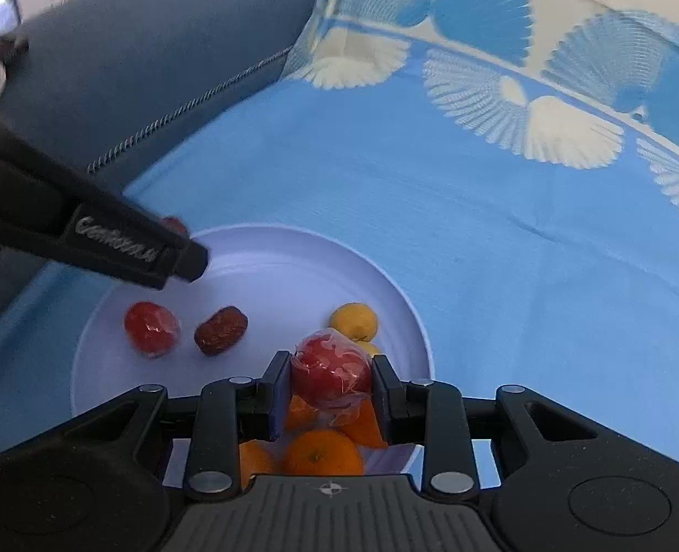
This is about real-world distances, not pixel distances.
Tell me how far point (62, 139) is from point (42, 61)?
0.07 m

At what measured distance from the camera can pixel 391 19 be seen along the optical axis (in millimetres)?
470

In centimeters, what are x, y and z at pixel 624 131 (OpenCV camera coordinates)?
(37.4, -18.5, 41.6)

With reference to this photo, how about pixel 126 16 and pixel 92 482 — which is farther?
pixel 126 16

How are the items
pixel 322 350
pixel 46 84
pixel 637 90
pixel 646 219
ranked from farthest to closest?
pixel 637 90 > pixel 646 219 > pixel 46 84 > pixel 322 350

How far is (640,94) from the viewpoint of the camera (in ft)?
1.27

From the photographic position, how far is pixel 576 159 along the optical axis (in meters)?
0.39

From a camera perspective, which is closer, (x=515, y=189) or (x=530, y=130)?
(x=515, y=189)

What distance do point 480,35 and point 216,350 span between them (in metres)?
0.49

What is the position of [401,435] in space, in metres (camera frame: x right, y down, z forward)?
(0.016, 0.041, 0.098)

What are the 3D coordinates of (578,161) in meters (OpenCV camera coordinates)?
(0.265, -0.125, 0.385)

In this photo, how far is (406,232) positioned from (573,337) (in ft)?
0.49

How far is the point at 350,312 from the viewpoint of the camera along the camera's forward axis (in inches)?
9.20

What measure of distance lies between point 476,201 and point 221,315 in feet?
0.76

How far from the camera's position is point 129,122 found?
30.5 centimetres

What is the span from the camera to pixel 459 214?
0.33 meters

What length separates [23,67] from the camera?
0.657 feet

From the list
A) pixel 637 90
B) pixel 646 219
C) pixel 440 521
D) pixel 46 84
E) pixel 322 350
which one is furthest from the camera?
pixel 637 90

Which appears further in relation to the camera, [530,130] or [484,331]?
[530,130]

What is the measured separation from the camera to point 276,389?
10.9cm

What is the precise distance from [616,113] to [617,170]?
11.1 cm

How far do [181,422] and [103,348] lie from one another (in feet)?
0.54

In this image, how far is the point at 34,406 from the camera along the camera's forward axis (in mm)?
195
